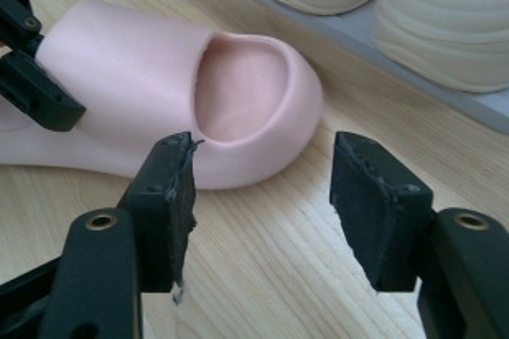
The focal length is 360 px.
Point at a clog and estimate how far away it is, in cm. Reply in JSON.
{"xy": [167, 76], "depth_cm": 16.9}
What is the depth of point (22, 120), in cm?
21.2
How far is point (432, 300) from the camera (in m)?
0.069
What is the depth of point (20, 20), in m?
0.175
